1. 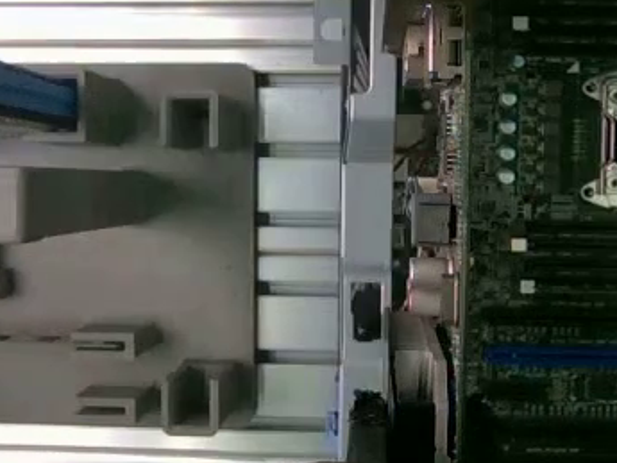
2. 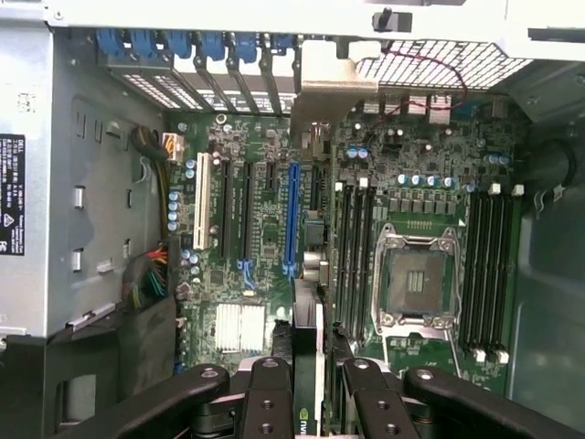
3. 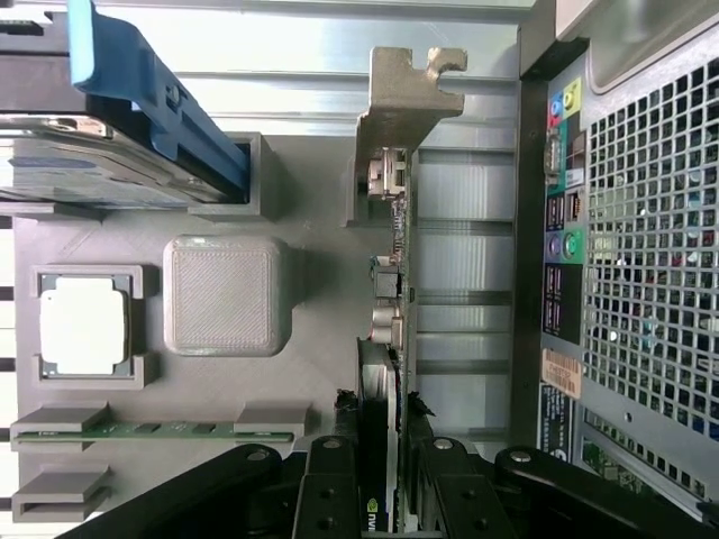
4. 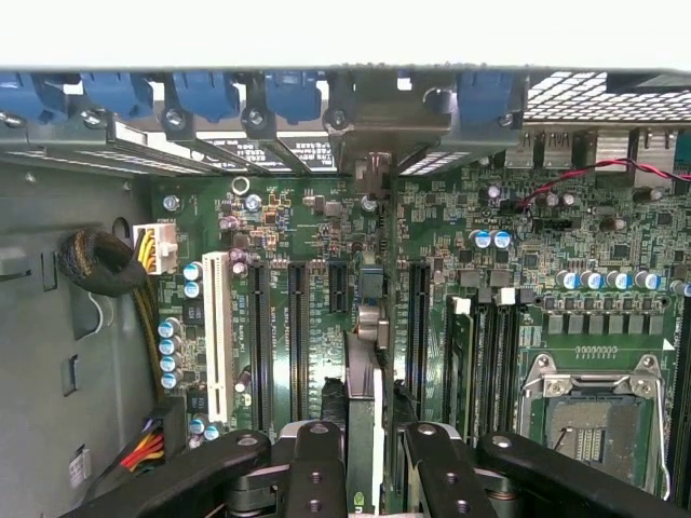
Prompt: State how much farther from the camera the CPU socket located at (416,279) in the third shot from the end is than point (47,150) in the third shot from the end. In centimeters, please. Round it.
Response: 14 cm

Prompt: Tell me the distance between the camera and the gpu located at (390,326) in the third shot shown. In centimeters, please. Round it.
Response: 15 cm

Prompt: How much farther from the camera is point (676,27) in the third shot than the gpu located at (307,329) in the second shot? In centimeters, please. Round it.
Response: 3 cm

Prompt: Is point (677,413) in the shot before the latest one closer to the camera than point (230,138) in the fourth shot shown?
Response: No

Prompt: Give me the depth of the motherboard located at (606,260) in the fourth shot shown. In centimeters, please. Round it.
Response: 22 cm

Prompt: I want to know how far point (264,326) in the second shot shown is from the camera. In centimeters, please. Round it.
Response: 33 cm

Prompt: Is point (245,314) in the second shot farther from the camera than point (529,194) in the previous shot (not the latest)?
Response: Yes

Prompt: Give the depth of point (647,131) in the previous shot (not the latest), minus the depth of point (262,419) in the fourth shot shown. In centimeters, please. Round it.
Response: -7 cm

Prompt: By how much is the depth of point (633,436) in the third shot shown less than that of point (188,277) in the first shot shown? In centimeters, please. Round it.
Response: 25 cm

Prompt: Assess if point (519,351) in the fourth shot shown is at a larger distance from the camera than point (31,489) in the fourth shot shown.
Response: Yes

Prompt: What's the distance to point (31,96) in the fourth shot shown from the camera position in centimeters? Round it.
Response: 9 cm

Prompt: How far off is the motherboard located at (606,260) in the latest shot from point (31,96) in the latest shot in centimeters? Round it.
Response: 24 cm

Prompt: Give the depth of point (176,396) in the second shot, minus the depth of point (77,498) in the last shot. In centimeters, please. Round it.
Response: -9 cm

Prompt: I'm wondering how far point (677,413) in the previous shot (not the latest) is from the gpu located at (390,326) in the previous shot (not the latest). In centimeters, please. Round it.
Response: 10 cm

